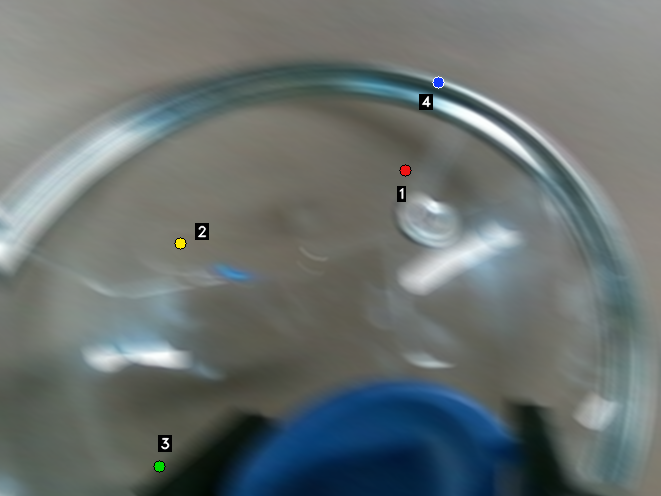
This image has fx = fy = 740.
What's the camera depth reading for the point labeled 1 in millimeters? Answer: 172 mm
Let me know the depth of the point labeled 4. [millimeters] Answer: 164 mm
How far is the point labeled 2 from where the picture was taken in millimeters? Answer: 167 mm
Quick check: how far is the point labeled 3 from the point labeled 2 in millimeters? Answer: 55 mm
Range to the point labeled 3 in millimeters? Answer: 183 mm
